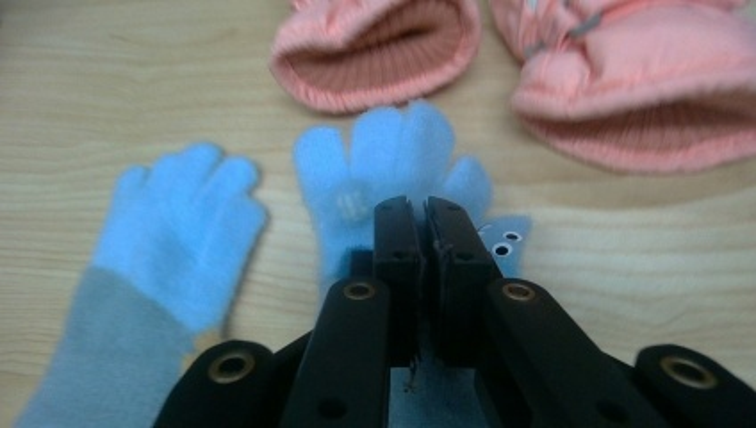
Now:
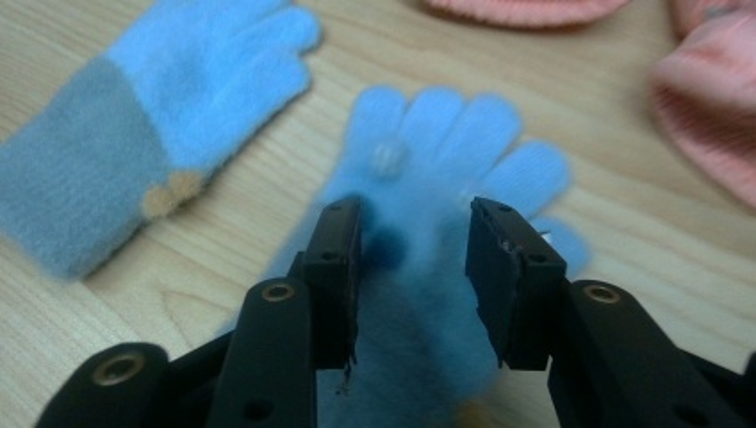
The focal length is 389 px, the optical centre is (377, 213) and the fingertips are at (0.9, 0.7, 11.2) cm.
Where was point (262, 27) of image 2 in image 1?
[212, 186]
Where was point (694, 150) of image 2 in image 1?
[565, 145]
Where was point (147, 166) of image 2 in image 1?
[172, 342]
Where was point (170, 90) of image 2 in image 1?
[162, 271]
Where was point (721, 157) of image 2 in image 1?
[583, 143]
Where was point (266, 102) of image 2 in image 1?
[241, 244]
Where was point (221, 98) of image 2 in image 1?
[205, 259]
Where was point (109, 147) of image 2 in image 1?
[135, 340]
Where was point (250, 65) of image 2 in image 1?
[216, 220]
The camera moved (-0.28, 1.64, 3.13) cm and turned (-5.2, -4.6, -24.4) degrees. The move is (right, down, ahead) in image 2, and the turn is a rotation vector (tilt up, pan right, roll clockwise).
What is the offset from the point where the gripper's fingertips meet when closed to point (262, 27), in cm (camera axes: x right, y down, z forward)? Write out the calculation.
In image 1: (212, 186)
Lens distortion: small
Without the rotation = (212, 186) rotated by (5.2, 4.6, 24.4) degrees = (277, 94)
Parallax in y = 94 - 27 = 67 px
Pixels from centre = 94 - 213 = -119 px
Depth = (focal length * move down - pixels from centre * move ahead) / parallax = (389 * 1.64 - (-119) * 3.13) / 67 = (637.96 - (-372.47)) / 67 = 1010.43 / 67 = 15.1 cm
Right of the camera = (x - centre x) * depth / focal length = (262 - 377) * 15.1 / 389 = -4.5 cm
Down from the camera = (y - centre y) * depth / focal length = (27 - 213) * 15.1 / 389 = -7.2 cm
Offset = (right, down, depth) - fingertips = (-4.5, -7.2, 15.1) - (0.9, 0.7, 11.2) = (-5.4, -7.9, 3.9) cm
Between the fingers? no
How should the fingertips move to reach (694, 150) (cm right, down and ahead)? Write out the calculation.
In image 1: (565, 145)
Lens distortion: small
Without the rotation = (565, 145) rotated by (5.2, 4.6, 24.4) degrees = (626, 201)
Parallax in x = 626 - 694 = -68 px
Pixels from centre = 626 - 377 = 249 px
Depth = (focal length * move right - pixels from centre * move ahead) / parallax = (389 * (-0.28) - 249 * 3.13) / (-68) = (-108.92 - 779.37) / (-68) = -888.29 / (-68) = 13.1 cm
Right of the camera = (x - centre x) * depth / focal length = (694 - 377) * 13.1 / 389 = 10.7 cm
Down from the camera = (y - centre y) * depth / focal length = (150 - 213) * 13.1 / 389 = -2.1 cm
Offset = (right, down, depth) - fingertips = (10.7, -2.1, 13.1) - (0.9, 0.7, 11.2) = (9.8, -2.8, 1.9) cm
Between the fingers? no
